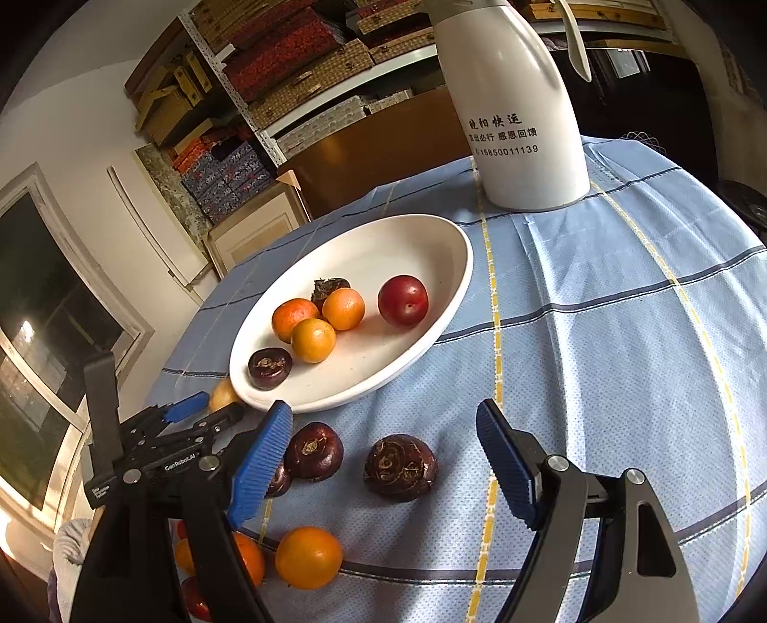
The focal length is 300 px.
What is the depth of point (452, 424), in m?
0.168
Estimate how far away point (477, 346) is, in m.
0.199
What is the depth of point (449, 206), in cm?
37.1
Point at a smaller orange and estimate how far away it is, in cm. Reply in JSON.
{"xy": [344, 305], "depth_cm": 24.6}
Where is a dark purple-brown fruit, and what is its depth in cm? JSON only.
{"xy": [400, 466], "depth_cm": 14.3}
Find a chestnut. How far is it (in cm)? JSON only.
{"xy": [270, 366], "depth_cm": 24.5}
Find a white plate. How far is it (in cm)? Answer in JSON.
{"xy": [427, 247], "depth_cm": 29.4}
